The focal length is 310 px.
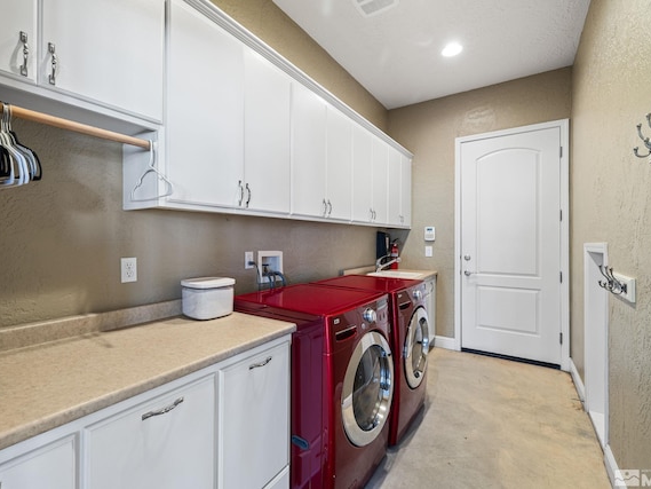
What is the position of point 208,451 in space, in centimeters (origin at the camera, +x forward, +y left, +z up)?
(104, 40, -70)

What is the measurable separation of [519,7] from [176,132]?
258 cm

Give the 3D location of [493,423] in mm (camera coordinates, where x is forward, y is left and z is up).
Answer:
(2215, -1179, -1256)

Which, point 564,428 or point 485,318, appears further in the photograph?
point 485,318

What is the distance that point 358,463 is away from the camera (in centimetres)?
152

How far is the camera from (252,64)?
5.37 ft

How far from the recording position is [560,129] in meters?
3.10

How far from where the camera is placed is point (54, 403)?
28.2 inches

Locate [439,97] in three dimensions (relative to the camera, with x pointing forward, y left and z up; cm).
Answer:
(370, -134, 173)

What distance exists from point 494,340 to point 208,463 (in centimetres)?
328

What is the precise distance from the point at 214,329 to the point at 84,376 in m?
0.50

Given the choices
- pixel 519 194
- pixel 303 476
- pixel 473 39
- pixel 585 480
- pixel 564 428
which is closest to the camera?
pixel 303 476

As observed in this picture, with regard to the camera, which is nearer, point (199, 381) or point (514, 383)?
point (199, 381)

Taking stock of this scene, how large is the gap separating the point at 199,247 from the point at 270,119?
0.83m

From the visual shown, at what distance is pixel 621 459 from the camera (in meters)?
1.55

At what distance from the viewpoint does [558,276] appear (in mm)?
3113

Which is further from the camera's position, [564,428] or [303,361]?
[564,428]

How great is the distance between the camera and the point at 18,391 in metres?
0.78

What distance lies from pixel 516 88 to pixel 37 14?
3.86 meters

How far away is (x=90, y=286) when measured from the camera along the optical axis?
1.28m

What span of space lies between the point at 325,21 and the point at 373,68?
0.80m

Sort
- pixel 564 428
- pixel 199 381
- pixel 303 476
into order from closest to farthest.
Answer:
pixel 199 381, pixel 303 476, pixel 564 428

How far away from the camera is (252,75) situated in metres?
1.64
